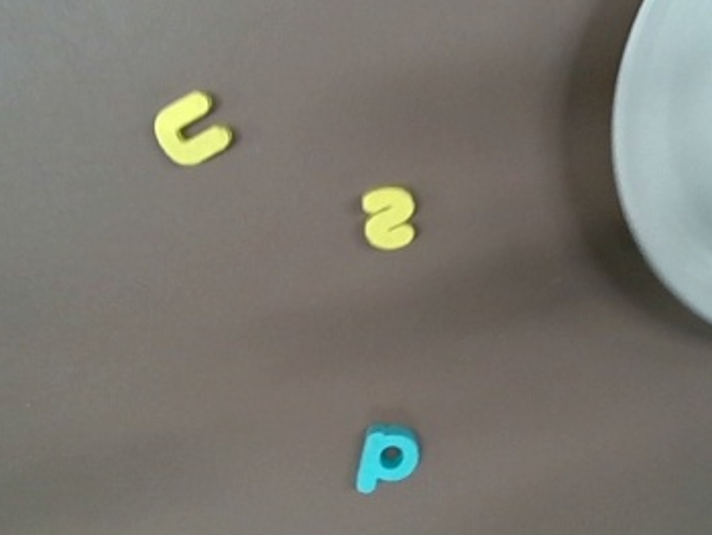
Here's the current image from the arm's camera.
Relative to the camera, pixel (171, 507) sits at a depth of 36.1 centimetres.
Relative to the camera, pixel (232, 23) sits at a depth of 29.7 centimetres.
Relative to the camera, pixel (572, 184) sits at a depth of 31.6 centimetres.
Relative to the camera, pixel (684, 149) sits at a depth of 30.7 centimetres.
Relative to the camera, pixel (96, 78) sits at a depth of 30.3 centimetres.
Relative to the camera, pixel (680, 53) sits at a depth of 29.5 centimetres.
